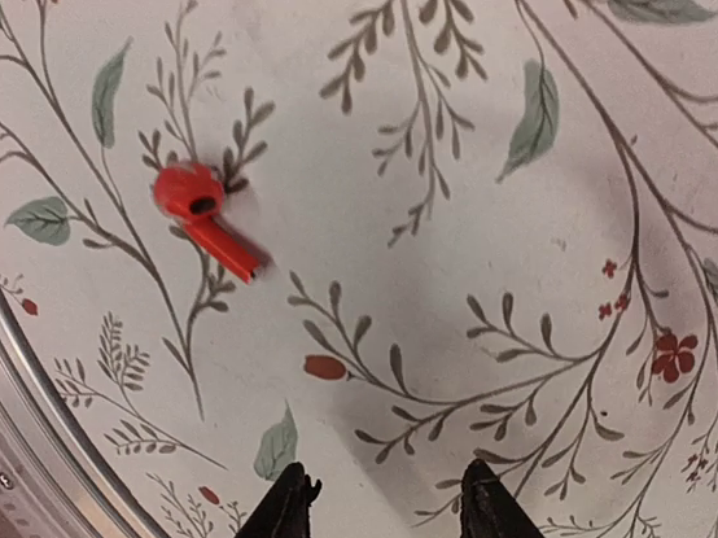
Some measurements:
1. What's the distance to the red earbud from the camera position? Measure in mm. Format: JSON
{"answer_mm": 87}
2. What lateral and vertical jog brings the TCP onto the line toward the red earbud? Measure in mm. Format: JSON Positive means right and up.
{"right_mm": -42, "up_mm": 62}
